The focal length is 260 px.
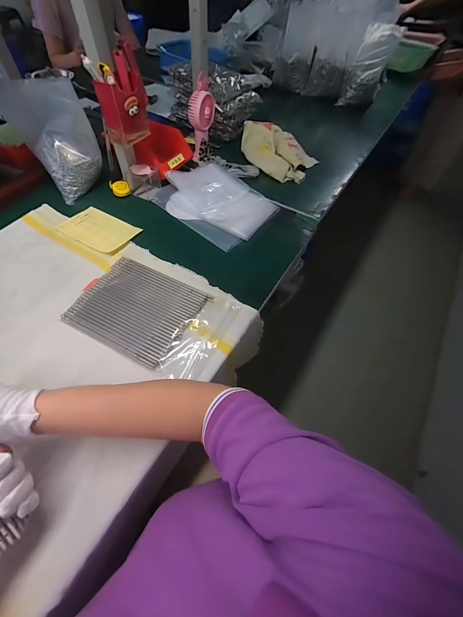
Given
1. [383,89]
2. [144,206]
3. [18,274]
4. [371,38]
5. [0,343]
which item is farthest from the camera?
[383,89]

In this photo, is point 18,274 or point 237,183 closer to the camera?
point 18,274

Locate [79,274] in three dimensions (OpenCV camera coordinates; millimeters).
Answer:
(-292, -64, 500)

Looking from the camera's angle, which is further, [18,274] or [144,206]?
[144,206]

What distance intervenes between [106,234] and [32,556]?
51.8 centimetres

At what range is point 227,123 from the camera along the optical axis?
0.780 m

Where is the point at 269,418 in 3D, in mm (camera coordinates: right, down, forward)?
(38, 112, 263)

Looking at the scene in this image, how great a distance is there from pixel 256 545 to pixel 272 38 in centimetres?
177.1

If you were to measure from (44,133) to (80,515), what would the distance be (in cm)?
71.9

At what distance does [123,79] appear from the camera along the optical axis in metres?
0.499

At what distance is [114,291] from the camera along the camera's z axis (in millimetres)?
472

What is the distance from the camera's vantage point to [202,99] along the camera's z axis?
2.101ft

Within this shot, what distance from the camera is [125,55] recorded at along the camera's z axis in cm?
47.9

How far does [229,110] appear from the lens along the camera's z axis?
2.465 feet

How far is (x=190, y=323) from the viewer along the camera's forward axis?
1.450 feet

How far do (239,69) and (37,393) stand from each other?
1.454m

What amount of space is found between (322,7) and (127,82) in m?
1.172

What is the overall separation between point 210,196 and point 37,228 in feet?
1.240

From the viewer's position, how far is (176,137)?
0.689 m

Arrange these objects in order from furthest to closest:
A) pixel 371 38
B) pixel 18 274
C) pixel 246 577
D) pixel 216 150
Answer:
1. pixel 371 38
2. pixel 216 150
3. pixel 18 274
4. pixel 246 577

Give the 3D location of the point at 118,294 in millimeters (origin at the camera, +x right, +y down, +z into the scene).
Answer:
(-203, -24, 468)

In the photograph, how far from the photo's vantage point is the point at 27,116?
549mm
